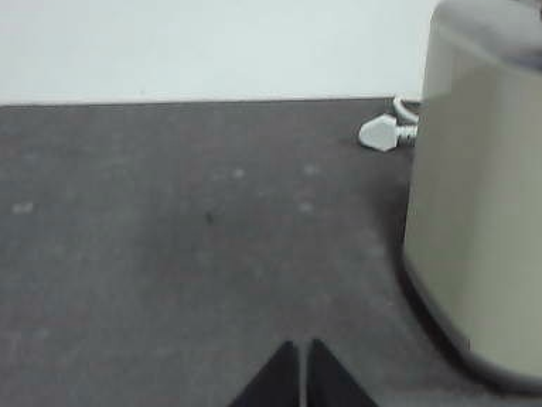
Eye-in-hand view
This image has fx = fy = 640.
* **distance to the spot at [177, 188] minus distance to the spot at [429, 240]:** 19 centimetres.
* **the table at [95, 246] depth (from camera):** 46 centimetres.
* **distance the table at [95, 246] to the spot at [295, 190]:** 17 centimetres.
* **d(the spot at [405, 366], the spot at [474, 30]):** 18 centimetres.
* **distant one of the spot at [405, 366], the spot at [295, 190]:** The spot at [295, 190].
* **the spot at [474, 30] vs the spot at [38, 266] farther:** The spot at [38, 266].
